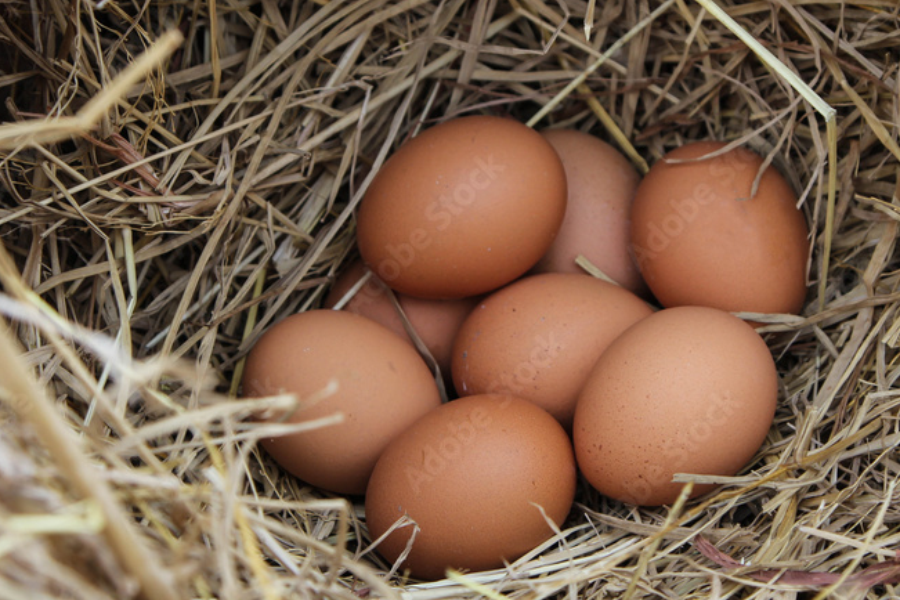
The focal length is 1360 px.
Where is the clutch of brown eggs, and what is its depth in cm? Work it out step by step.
Position in the image: (539, 336)
Opposite edges: (274, 456), (801, 216)
Span in the image = √((801 - 274)² + (456 - 216)²) = 579 px
Actual span ≈ 14.8 cm
Distance from the camera = focal length × actual span / span in the image = 1360 × 14.8 / 579 = 34.8 cm
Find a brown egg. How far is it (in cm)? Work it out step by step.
Position in the image: (463, 208)
Opposite edges: (367, 260), (557, 158)
Span in the image = √((557 - 367)² + (260 - 158)²) = 216 px
Actual span ≈ 5.6 cm
Distance from the camera = focal length × actual span / span in the image = 1360 × 5.6 / 216 = 35.3 cm
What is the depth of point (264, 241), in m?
0.367
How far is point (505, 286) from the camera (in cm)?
36.8
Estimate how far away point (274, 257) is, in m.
0.371
